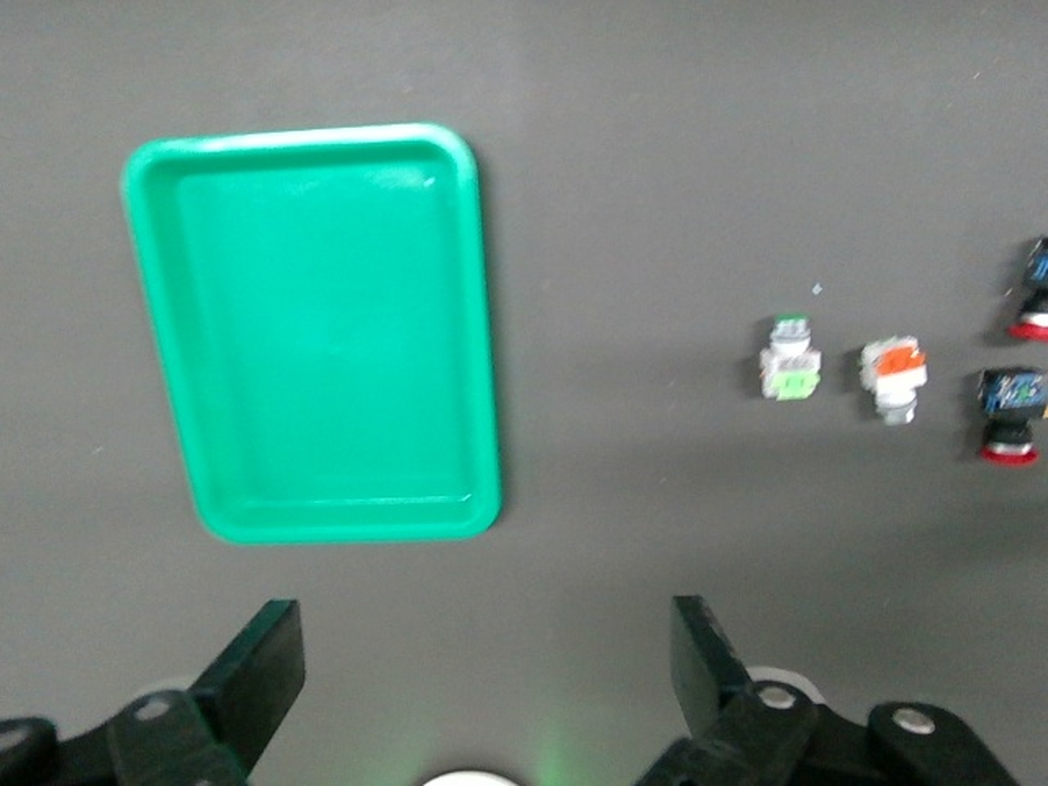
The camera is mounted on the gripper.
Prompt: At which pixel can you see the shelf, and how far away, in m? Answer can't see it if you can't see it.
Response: can't see it

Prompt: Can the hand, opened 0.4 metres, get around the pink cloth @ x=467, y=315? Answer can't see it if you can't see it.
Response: can't see it

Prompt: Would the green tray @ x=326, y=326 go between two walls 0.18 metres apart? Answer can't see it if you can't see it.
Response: No

